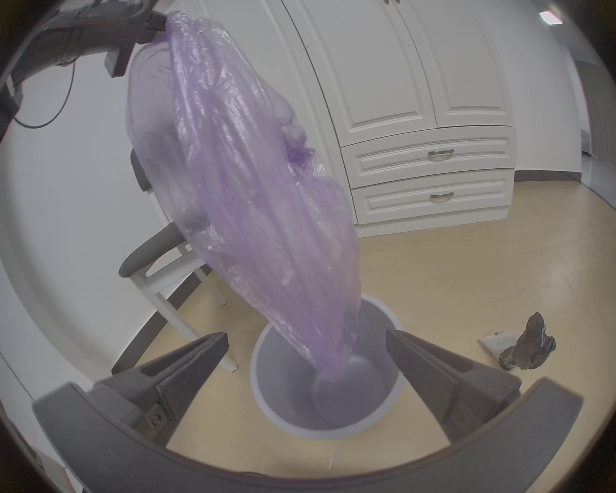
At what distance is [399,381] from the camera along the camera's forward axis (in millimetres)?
147

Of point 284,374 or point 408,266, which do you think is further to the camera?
point 408,266

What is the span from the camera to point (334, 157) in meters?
0.67

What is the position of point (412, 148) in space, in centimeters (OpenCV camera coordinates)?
(40.7, -38.0, 55.2)

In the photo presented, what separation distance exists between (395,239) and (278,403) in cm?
77.2

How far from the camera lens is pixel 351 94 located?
0.51m

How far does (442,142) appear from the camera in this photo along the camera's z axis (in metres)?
0.50

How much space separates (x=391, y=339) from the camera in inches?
3.27

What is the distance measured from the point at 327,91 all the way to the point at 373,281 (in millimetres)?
738

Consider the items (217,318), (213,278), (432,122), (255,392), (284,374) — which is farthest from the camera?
(213,278)

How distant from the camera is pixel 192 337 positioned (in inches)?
13.82

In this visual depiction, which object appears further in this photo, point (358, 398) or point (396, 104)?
point (396, 104)

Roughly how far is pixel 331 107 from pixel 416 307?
0.76 meters

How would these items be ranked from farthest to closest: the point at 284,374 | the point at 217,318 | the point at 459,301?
the point at 217,318 → the point at 459,301 → the point at 284,374

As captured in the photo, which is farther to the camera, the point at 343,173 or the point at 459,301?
the point at 343,173

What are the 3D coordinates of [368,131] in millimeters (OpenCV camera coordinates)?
(234, -442, 570)

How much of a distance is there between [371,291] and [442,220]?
1.679ft

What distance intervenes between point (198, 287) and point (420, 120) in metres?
1.43

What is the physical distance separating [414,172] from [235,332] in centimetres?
95.0

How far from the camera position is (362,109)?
0.53m

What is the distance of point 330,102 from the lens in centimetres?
54.3

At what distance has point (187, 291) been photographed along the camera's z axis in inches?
36.14

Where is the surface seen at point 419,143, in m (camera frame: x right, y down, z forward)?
(0.428, -0.394, 0.533)
